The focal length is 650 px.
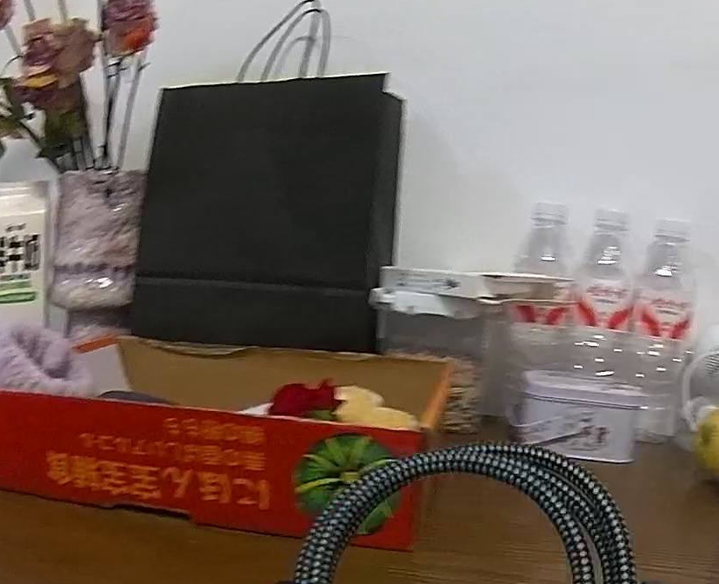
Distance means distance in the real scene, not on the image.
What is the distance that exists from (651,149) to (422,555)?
0.495m

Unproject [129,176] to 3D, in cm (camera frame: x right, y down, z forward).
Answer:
(-24.4, -13.0, 65.0)

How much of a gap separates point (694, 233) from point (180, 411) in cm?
53.2

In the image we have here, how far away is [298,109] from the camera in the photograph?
23.34 inches

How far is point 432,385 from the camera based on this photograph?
0.543 m

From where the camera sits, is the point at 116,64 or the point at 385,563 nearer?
the point at 385,563

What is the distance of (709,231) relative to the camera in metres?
0.605

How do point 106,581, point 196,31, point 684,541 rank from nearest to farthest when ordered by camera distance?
point 106,581 → point 684,541 → point 196,31

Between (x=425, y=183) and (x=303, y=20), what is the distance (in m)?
0.248

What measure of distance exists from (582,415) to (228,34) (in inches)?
23.13

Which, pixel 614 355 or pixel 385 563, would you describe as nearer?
pixel 385 563

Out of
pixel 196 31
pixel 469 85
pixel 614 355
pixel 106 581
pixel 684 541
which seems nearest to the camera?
pixel 106 581

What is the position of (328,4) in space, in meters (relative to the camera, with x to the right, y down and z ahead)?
(-0.047, -0.335, 0.699)

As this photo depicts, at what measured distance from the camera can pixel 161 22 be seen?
75.3 cm

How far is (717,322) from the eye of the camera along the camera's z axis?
1.955 ft

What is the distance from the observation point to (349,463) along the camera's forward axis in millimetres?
330

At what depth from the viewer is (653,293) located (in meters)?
0.582

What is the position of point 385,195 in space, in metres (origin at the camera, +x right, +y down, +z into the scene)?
(0.023, -0.092, 0.612)

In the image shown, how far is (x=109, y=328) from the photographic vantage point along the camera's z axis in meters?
0.667

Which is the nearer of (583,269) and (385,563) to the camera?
(385,563)

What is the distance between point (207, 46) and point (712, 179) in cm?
59.1

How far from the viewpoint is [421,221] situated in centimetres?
68.3

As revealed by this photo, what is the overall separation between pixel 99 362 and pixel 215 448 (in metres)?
0.275
